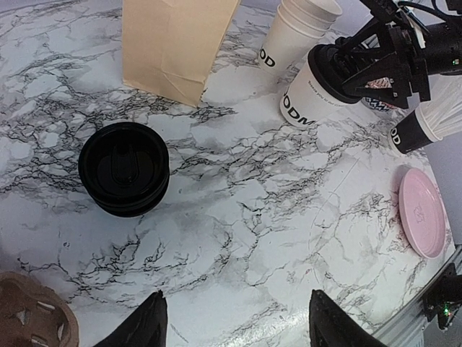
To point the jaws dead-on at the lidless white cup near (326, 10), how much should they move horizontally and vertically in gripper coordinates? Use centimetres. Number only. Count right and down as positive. 12.0, -18.4
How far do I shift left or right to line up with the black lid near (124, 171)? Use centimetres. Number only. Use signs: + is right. -11.2
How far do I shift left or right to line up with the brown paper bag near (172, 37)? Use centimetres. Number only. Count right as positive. -6.7
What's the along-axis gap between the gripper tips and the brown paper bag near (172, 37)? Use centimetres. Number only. 19.4
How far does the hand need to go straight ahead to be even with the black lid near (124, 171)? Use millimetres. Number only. 146
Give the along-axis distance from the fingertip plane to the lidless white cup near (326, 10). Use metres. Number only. 0.266
